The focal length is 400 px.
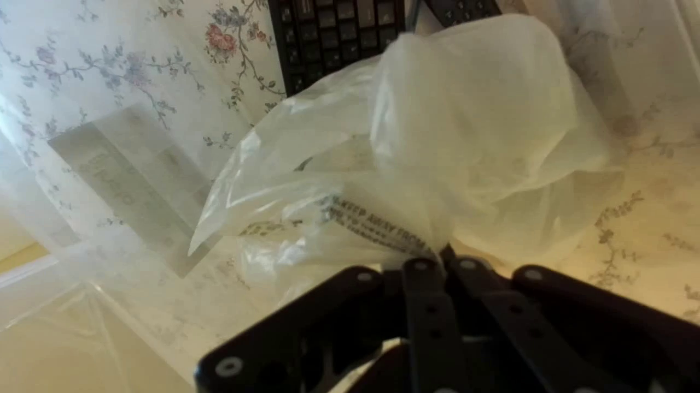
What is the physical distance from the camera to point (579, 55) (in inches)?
14.72

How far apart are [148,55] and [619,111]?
521mm

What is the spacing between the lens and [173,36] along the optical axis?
1.546ft

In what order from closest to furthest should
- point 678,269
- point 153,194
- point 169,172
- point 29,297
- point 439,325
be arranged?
point 439,325 → point 153,194 → point 678,269 → point 169,172 → point 29,297

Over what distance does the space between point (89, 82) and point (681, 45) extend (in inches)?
25.50

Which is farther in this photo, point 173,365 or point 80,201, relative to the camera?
point 173,365

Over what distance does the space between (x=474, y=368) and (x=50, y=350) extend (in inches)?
32.52

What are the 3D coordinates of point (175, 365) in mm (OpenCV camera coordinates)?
(-325, 308, 737)

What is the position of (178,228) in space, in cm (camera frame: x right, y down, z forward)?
(-16.3, 2.8, 37.5)

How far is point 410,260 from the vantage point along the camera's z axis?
0.433 feet

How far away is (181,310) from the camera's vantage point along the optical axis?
664mm

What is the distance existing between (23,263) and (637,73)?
3.219 feet

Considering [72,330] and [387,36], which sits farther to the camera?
[72,330]

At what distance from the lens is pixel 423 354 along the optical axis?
8.1 centimetres

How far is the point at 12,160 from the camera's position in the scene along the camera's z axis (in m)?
0.622

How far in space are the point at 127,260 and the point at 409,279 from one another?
2.135 feet

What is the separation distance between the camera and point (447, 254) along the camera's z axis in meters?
0.138

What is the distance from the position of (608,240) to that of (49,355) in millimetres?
852

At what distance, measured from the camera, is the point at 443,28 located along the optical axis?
39.4 centimetres

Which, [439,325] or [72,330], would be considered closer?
[439,325]

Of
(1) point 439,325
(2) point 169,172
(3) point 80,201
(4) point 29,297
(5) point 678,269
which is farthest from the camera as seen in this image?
(4) point 29,297

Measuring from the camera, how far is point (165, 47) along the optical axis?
0.479m

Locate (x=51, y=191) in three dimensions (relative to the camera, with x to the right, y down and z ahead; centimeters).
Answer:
(-46.8, -1.2, 62.5)
